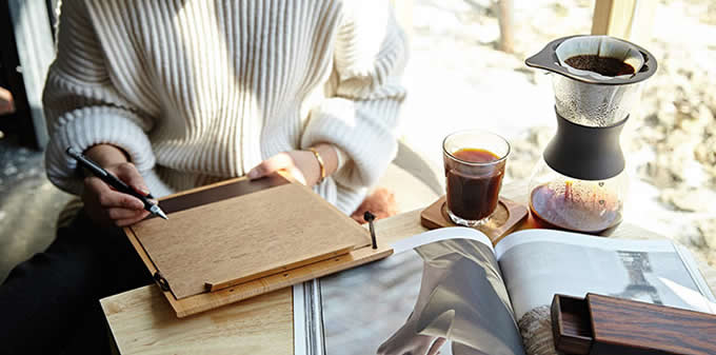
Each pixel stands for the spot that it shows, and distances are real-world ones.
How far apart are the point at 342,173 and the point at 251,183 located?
1.09ft

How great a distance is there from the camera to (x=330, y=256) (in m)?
0.66

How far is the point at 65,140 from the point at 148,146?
132mm

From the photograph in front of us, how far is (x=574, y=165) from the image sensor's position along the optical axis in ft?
2.26

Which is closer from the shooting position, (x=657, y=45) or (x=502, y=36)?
(x=657, y=45)

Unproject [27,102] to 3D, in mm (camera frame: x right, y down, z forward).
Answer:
(-1158, -262, 2148)

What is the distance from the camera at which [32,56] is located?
81.0 inches

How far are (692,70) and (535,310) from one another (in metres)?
0.71

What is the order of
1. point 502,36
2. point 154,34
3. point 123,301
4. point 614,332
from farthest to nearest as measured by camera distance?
point 502,36 → point 154,34 → point 123,301 → point 614,332

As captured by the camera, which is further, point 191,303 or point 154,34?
point 154,34

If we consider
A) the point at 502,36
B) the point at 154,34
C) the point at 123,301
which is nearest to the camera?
the point at 123,301

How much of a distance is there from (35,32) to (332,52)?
1453 millimetres

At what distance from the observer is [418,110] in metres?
1.72

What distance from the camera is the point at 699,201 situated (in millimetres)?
1162

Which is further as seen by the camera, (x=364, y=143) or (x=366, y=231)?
(x=364, y=143)

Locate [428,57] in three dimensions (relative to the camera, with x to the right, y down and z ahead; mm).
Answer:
(186, -318, 1623)

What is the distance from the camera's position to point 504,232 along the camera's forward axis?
74cm

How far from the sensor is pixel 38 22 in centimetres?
204

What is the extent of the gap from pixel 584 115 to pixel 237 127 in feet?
1.97

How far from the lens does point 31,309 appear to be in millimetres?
910

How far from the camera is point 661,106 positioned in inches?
44.4

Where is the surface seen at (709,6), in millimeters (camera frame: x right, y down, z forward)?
(575, -280, 1004)

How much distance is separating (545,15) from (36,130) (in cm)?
179
